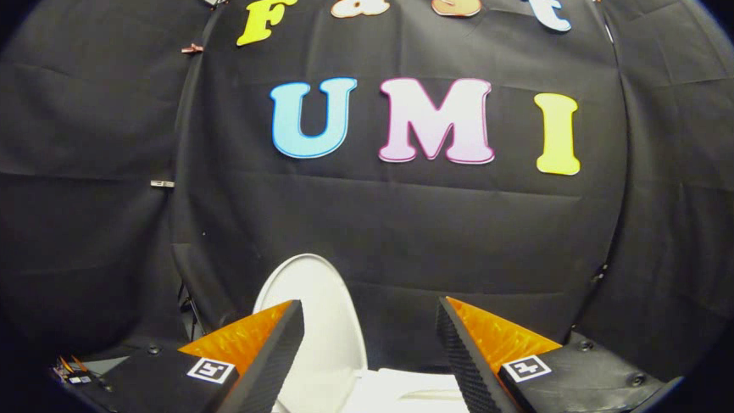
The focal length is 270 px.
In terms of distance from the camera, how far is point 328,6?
0.838 meters

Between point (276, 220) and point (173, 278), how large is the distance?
0.683 m

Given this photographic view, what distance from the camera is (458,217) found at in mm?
868

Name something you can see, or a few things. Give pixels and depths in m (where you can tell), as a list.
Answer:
- toilet seat [409,410]
- cloth wall [401,231]: 0.926 m
- white toilet lid [325,315]

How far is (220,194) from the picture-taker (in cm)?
108.1

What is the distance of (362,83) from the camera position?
2.841ft

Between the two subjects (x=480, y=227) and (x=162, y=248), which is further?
(x=162, y=248)

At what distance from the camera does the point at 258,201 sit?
3.393 ft

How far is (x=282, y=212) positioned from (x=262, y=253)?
24.5 cm

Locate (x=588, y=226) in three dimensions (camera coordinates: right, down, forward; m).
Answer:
(0.796, 0.106, 0.739)

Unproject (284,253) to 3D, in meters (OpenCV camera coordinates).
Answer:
(-0.333, 0.220, 1.058)

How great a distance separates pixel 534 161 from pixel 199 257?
1463mm

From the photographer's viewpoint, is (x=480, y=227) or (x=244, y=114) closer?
(x=480, y=227)

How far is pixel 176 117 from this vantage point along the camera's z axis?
948mm

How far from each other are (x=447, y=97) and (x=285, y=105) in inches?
23.32

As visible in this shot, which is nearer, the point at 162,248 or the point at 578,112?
the point at 578,112

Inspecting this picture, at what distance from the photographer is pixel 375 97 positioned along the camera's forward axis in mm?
864

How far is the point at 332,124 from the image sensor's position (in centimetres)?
90.8
